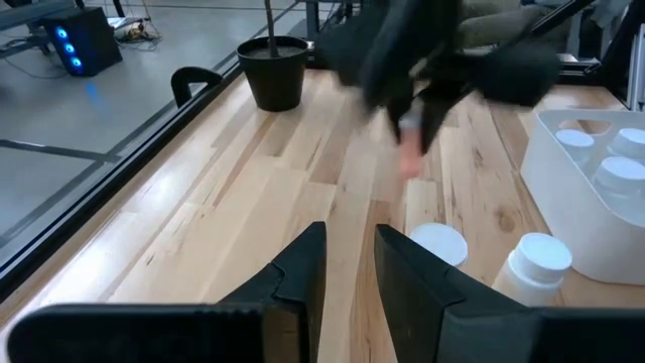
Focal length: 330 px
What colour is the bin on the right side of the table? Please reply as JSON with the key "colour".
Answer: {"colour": "white"}
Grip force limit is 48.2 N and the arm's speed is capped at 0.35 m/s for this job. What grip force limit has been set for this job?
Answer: The grip force limit is 48.2 N.
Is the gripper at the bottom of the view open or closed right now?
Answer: The gripper is open, with a gap between its two fingers.
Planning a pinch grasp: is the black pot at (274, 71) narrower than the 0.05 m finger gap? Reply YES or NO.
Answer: NO.
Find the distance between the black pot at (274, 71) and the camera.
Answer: Roughly 0.514 m.
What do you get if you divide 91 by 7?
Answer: Dividing 91 by 7 gives 13.
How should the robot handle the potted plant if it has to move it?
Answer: It should grip the pot rather than the stem and keep it upright so nothing spills.
